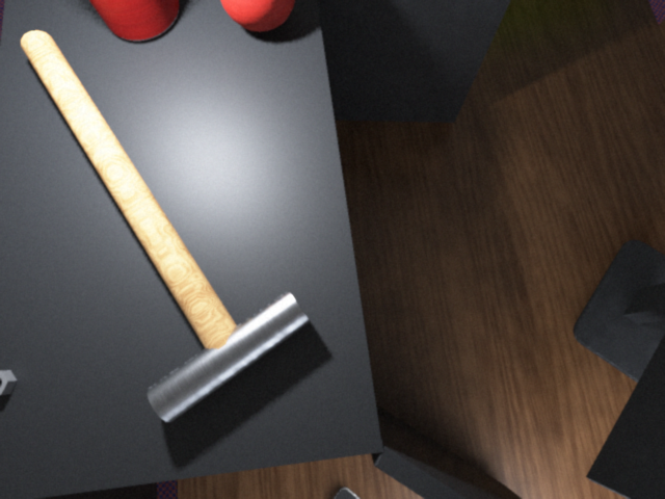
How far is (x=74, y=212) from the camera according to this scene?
0.322m

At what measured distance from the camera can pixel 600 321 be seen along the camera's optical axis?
2.285 feet

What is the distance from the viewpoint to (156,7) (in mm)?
338

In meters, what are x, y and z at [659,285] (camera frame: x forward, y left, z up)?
(0.659, -0.519, -0.057)

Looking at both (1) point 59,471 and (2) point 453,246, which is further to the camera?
(2) point 453,246

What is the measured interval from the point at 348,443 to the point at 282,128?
0.787 feet

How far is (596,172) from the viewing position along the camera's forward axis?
777 millimetres

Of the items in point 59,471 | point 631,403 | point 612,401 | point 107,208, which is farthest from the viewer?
point 612,401

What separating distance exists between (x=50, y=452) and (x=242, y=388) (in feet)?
0.439

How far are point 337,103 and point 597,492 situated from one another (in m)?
0.769

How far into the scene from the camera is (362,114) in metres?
0.797

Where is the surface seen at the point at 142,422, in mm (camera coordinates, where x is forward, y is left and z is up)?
(281, 128, -117)

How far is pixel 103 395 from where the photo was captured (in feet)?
0.938

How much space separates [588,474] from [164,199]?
643 millimetres

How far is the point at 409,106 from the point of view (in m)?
0.765

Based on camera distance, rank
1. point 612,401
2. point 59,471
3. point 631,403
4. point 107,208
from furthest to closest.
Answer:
point 612,401 → point 631,403 → point 107,208 → point 59,471

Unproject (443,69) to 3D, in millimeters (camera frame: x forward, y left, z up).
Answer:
(664, -177, 289)

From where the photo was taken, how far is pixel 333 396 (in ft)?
0.923

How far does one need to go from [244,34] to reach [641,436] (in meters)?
0.654

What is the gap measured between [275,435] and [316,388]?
4.0 centimetres

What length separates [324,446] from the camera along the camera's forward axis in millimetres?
273

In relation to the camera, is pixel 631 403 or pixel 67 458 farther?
pixel 631 403
